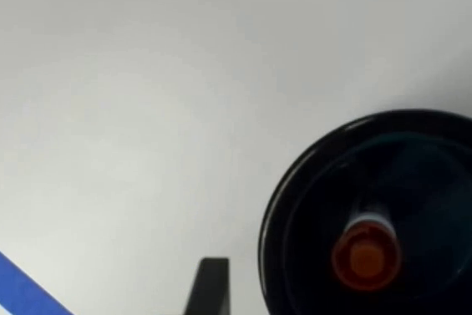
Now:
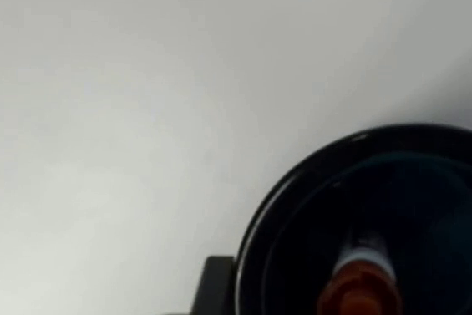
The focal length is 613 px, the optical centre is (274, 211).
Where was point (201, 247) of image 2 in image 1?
[224, 218]
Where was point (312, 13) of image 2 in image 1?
[327, 10]
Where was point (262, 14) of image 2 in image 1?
[283, 10]
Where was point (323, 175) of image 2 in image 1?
[338, 151]
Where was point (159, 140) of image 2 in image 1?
[189, 121]
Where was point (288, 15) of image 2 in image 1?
[306, 11]
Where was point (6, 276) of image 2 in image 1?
[48, 240]
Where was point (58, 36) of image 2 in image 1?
[100, 26]
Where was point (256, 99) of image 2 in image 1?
[275, 85]
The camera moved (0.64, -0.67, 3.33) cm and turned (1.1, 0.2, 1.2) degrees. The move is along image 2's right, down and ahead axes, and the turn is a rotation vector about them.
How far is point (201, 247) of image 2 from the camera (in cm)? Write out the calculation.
In image 1: (224, 218)
Lens distortion: small
With the camera's turn undone = (224, 218) rotated by (-1.1, -0.2, -1.2) degrees = (222, 231)
Parallax in x = 222 - 201 = 21 px
Pixels from centre = 222 - 274 = -52 px
Depth = (focal length * move right - pixels from centre * move ahead) / parallax = (613 * 0.64 - (-52) * 3.33) / 21 = (392.32 - (-173.16)) / 21 = 565.48 / 21 = 26.9 cm
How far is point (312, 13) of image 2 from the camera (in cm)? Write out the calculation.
In image 1: (327, 10)
Lens distortion: small
With the camera's turn undone = (327, 10) rotated by (-1.1, -0.2, -1.2) degrees = (320, 22)
Parallax in y = 22 - 13 = 9 px, too small to triangulate
Depth ~ 25.6 cm
